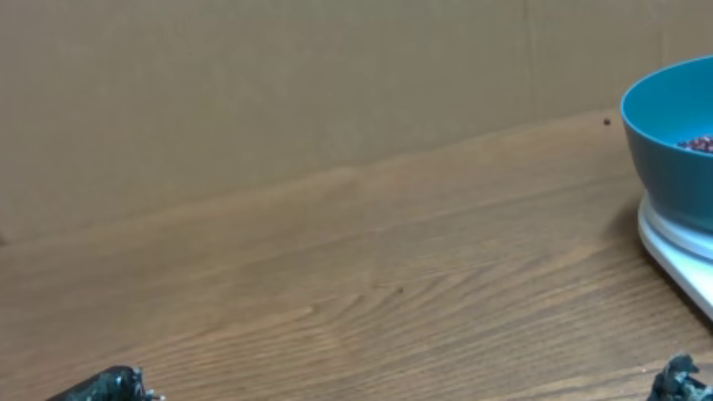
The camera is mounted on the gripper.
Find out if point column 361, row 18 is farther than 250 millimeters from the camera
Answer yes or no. Yes
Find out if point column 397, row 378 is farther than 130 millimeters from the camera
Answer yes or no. Yes
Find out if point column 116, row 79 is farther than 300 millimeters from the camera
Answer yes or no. Yes
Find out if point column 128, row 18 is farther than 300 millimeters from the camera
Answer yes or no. Yes
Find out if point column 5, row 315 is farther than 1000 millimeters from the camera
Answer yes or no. No
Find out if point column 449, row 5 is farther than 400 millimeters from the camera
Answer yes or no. Yes
